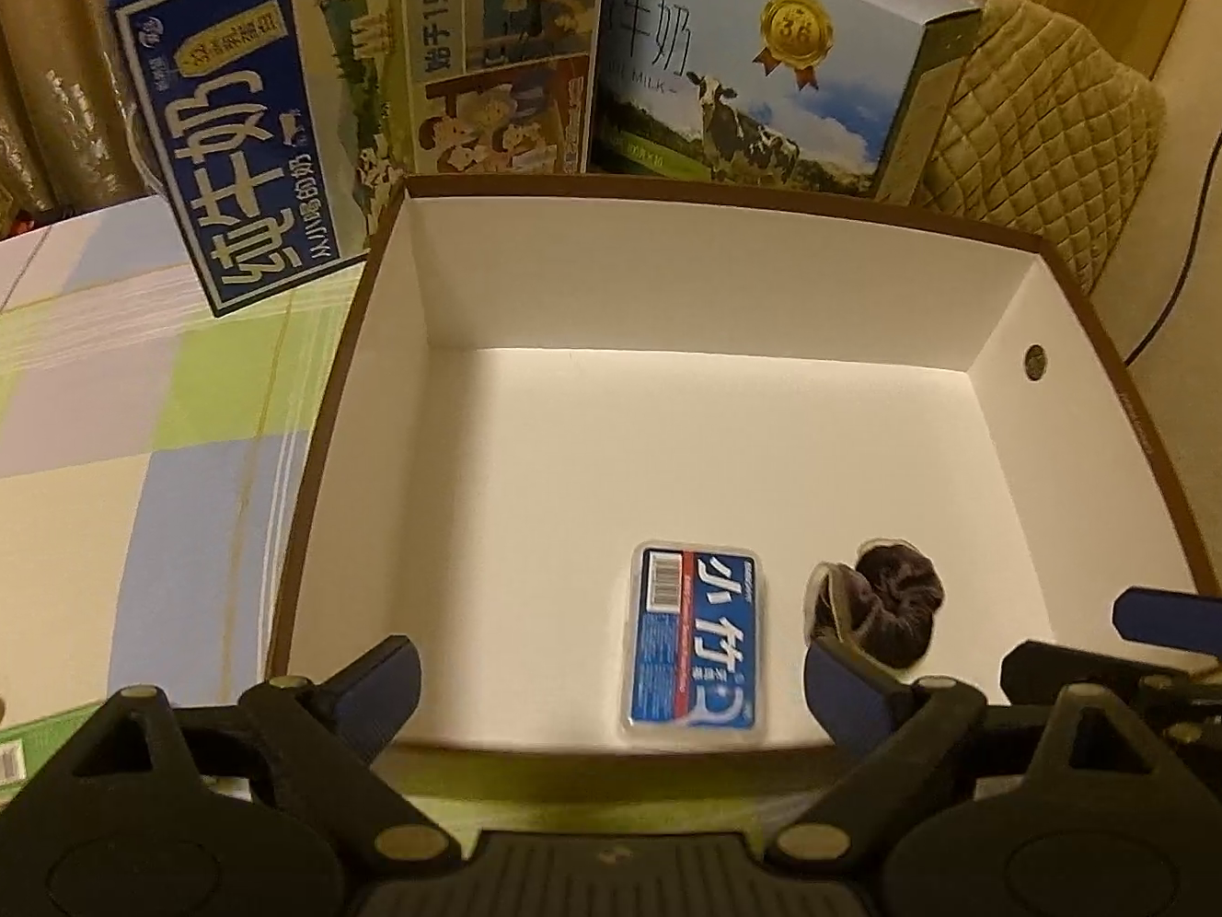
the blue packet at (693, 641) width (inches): 2
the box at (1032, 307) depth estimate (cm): 33
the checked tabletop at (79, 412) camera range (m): 0.34
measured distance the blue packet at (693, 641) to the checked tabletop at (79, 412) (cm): 39
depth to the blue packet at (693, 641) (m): 0.27
